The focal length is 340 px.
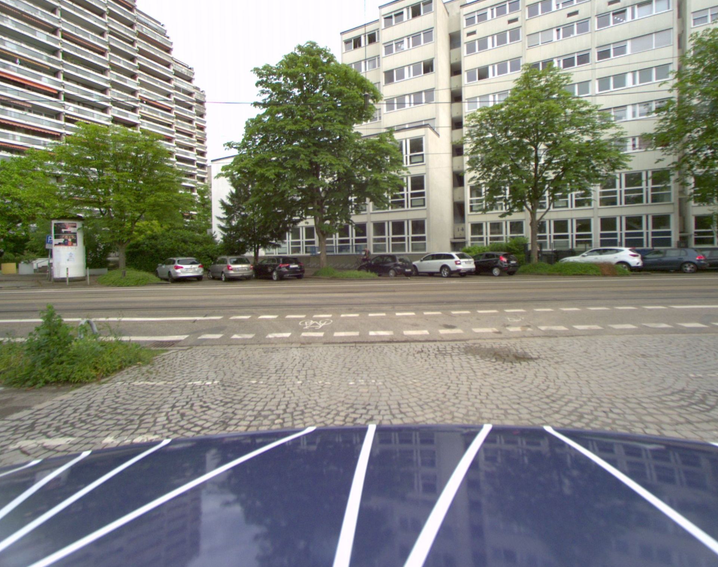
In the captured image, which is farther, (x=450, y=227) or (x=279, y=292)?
(x=450, y=227)

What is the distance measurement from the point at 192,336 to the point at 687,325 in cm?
1087

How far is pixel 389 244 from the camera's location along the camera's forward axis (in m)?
29.8

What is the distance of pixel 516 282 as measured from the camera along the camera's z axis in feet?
56.9

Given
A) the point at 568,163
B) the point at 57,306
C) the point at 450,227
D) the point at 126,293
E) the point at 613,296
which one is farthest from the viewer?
the point at 450,227

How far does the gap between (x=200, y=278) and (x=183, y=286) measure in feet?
5.89

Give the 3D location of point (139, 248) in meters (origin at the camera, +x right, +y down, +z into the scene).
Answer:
(-16.75, -2.74, 26.77)

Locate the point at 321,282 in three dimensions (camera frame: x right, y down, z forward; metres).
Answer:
(-2.04, -0.06, 18.93)

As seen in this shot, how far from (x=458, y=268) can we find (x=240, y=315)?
42.5 feet

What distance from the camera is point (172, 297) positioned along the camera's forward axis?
13.5m

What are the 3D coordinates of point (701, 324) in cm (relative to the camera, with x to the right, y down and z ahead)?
(751, 88, 728)

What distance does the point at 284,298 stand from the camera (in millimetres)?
12960

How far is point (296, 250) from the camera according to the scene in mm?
36028

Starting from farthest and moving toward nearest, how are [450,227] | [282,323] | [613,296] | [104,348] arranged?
[450,227] > [613,296] > [282,323] > [104,348]

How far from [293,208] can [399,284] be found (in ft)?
34.3

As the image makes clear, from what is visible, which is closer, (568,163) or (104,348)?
(104,348)

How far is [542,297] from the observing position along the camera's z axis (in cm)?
1140

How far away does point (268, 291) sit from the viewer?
620 inches

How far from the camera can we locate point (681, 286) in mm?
13472

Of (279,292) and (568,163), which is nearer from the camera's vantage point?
(279,292)

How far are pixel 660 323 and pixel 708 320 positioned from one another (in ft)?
3.51

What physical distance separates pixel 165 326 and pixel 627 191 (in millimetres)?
39118

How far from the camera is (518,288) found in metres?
14.0
